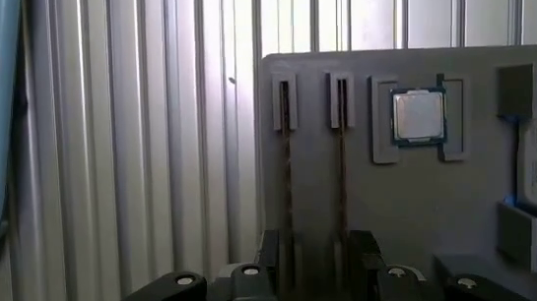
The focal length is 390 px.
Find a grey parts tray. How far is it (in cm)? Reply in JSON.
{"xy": [427, 199], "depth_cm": 26.6}
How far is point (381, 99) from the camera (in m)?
0.26
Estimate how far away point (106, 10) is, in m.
0.27
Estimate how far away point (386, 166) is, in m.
0.27
